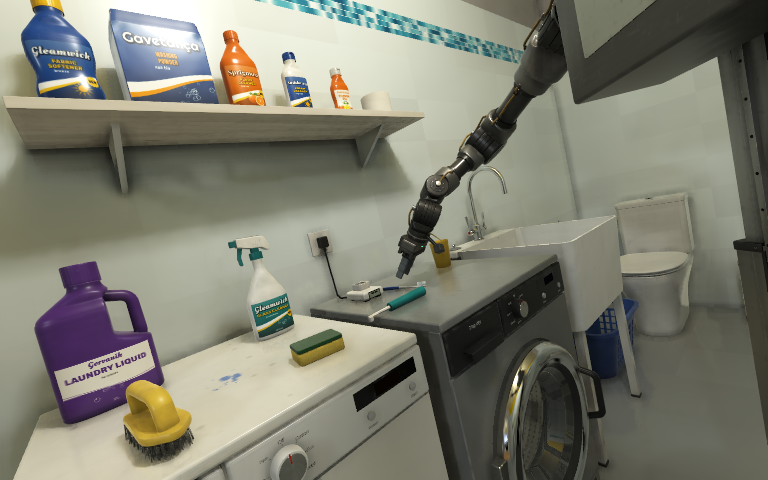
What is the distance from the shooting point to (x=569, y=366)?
0.976 meters

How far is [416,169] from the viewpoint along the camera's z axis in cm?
159.2

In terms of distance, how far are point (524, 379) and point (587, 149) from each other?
94.55 inches

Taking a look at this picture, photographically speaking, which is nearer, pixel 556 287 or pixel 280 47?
pixel 556 287

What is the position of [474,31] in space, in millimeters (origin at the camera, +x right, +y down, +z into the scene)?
(539, -1241, 2032)

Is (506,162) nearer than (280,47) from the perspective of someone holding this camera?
No

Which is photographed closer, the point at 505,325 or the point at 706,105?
the point at 505,325

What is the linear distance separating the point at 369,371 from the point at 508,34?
98.51 inches

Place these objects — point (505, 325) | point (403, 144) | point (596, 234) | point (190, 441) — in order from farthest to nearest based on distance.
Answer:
point (403, 144) > point (596, 234) > point (505, 325) > point (190, 441)

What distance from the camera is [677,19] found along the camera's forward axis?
41.7cm

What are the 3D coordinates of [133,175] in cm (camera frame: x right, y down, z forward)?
(-65.5, -16.9, 89.2)

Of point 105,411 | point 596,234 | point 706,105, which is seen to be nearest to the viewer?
point 105,411

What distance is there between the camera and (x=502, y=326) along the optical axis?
854mm

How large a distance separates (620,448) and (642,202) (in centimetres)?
163.7

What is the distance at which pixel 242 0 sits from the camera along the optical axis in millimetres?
1128

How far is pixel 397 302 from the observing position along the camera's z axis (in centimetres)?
88.1

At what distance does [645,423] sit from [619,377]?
37.0 centimetres

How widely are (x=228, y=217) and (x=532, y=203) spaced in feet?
6.379

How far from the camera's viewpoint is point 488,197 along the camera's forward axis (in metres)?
1.959

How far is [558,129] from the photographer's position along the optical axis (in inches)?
105.92

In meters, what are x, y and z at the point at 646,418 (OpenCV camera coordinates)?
(1.118, 0.760, 1.454)

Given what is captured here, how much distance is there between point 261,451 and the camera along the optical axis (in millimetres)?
473

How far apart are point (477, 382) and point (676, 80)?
2.540 m
